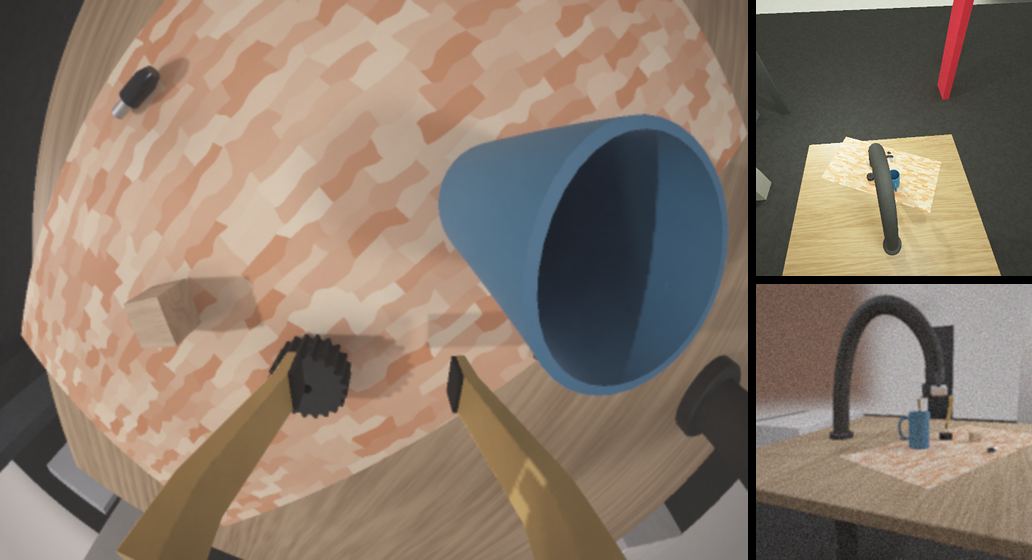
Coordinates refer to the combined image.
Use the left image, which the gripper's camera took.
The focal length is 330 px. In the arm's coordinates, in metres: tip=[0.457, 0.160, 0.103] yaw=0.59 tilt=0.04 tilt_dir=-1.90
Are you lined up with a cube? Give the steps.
Cube: pixel (162, 316)
Spot straight below the gripper: (379, 332)
Gap right in the picture ≈ -0.118 m
Gap up in the picture ≈ 0.019 m
Picture right, in the arm's axes = (cos(yaw), sin(yaw)) = (cos(0.59), sin(0.59)) = (0.831, 0.556)
Picture up, in the arm's axes = (-sin(yaw), cos(yaw)) = (-0.556, 0.831)
Move = gap right × picture right + gap up × picture up = -0.118 × (0.831, 0.556) + 0.019 × (-0.556, 0.831) = (-0.109, -0.050) m
New position = tip + move = (0.457, 0.160) + (-0.109, -0.050) = (0.348, 0.110) m
Distance to move = √((-0.109)² + (-0.050)²) = 0.120 m
Lined up (within 0.02 m)? 0.120 ≥ 0.02, so no
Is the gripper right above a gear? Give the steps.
Gear: pixel (319, 373)
Spot straight below the gripper: (379, 332)
Gap right in the picture ≈ -0.030 m
Gap up in the picture ≈ -0.015 m
Picture right, in the arm's axes = (cos(yaw), sin(yaw)) = (cos(0.59), sin(0.59)) = (0.831, 0.556)
Picture up, in the arm's axes = (-sin(yaw), cos(yaw)) = (-0.556, 0.831)
Move = gap right × picture right + gap up × picture up = -0.030 × (0.831, 0.556) + (-0.015) × (-0.556, 0.831) = (-0.017, -0.029) m
New position = tip + move = (0.457, 0.160) + (-0.017, -0.029) = (0.440, 0.131) m
Distance to move = √((-0.017)² + (-0.029)²) = 0.034 m
Lined up (within 0.02 m)? 0.034 ≥ 0.02, so no
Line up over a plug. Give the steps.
Plug: pixel (137, 91)
Spot straight below the gripper: (379, 332)
Gap right in the picture ≈ -0.136 m
Gap up in the picture ≈ 0.146 m
Picture right, in the arm's axes = (cos(yaw), sin(yaw)) = (cos(0.59), sin(0.59)) = (0.831, 0.556)
Picture up, in the arm's axes = (-sin(yaw), cos(yaw)) = (-0.556, 0.831)
Move = gap right × picture right + gap up × picture up = -0.136 × (0.831, 0.556) + 0.146 × (-0.556, 0.831) = (-0.194, 0.046) m
New position = tip + move = (0.457, 0.160) + (-0.194, 0.046) = (0.263, 0.206) m
Distance to move = √((-0.194)² + 0.046²) = 0.199 m
Lined up before the move (within 0.02 m)? 0.199 ≥ 0.02, so no
